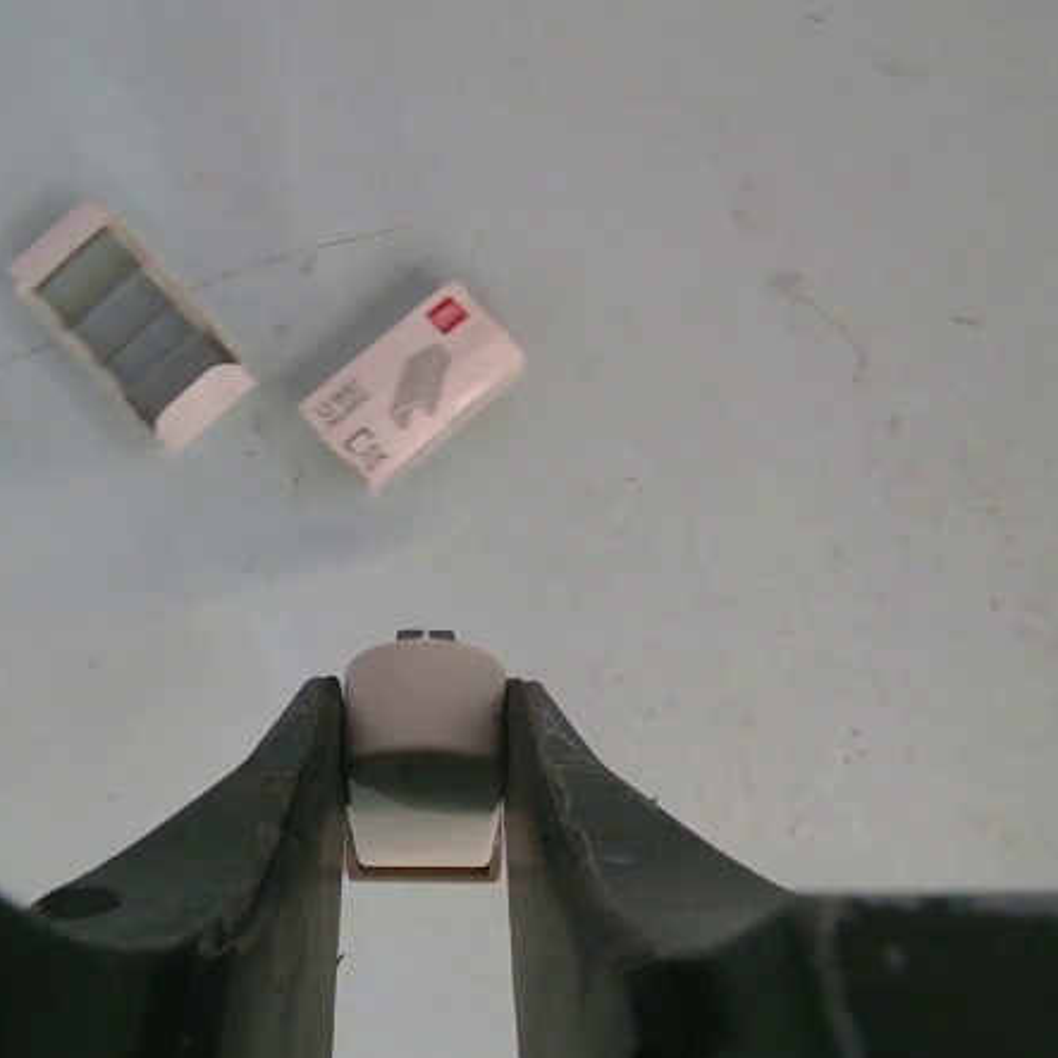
What's the minimum gripper opening that fits around the small printed white box at x=443, y=359? Give it in inches. Round it. Number only.
Answer: 1
What size is the small printed white box at x=443, y=359 along its longest edge? Give it in inches. Round it. Number only.
Answer: 2
From where this photo was taken, how far away is the small printed white box at x=443, y=359? Give it in inches. Round it. Number only.
Answer: 11
